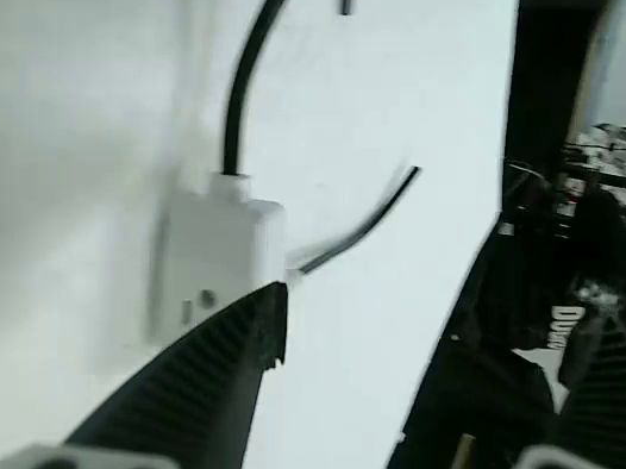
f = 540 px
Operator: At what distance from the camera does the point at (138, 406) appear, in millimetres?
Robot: Looks like 89 mm.
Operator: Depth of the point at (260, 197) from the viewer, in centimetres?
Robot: Close to 20.1 cm.
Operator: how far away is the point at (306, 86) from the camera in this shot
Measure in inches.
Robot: Approximately 8.4 in.
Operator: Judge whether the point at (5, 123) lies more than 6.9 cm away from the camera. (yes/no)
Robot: yes
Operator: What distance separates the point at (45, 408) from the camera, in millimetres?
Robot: Looks like 133 mm.
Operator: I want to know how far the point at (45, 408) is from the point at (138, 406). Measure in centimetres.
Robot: Around 5.9 cm.
